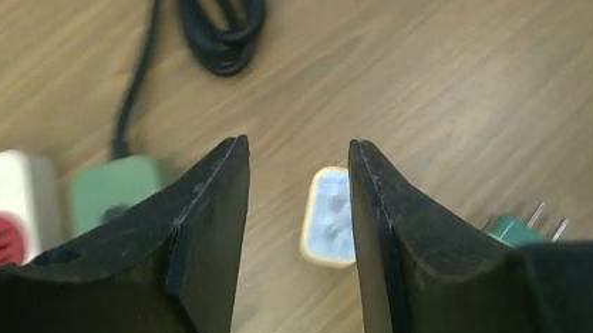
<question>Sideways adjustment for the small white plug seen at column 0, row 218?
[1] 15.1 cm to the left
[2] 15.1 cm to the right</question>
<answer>[1]</answer>
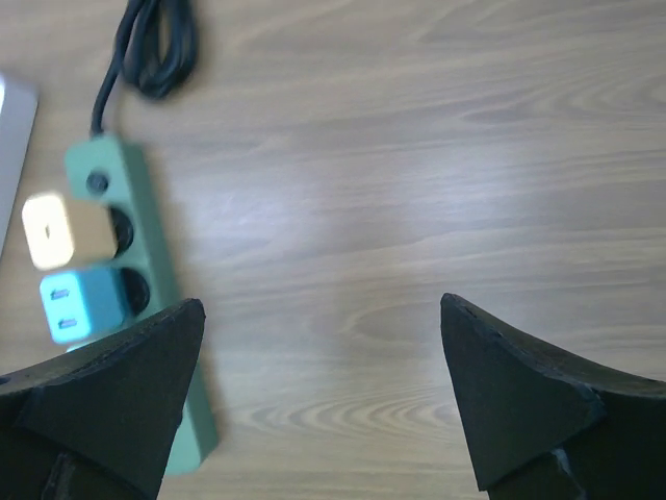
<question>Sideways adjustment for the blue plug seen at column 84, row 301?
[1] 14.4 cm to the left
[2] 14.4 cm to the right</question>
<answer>[1]</answer>
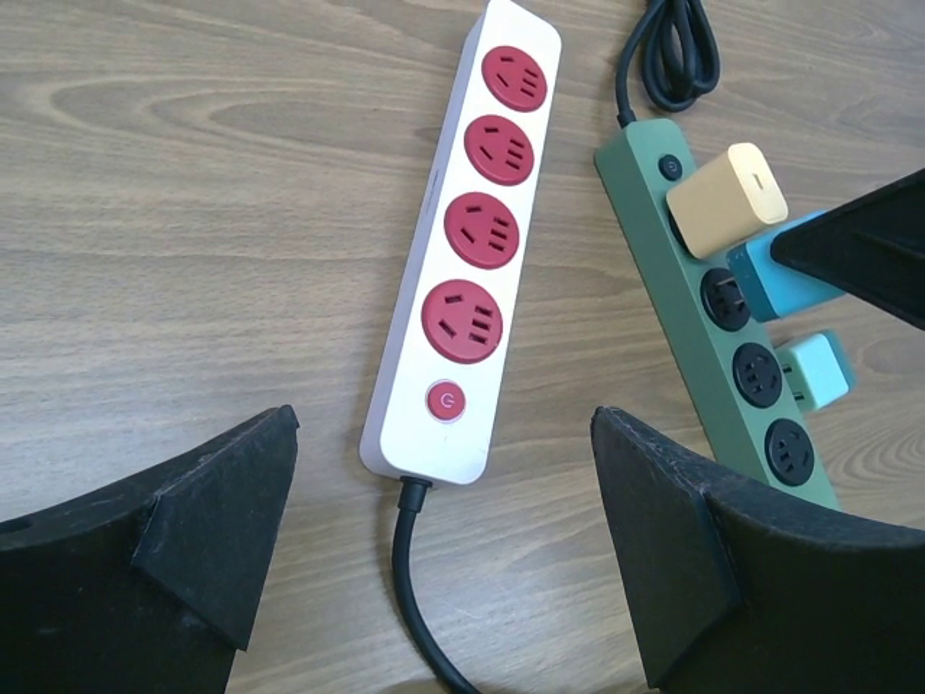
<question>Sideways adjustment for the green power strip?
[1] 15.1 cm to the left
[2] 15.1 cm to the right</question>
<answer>[2]</answer>
